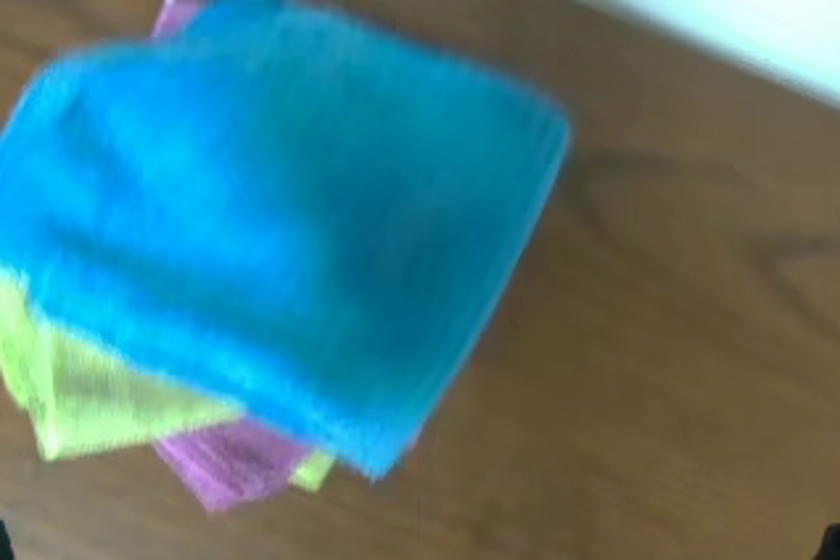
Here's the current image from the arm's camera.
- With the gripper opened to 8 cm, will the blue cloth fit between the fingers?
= no
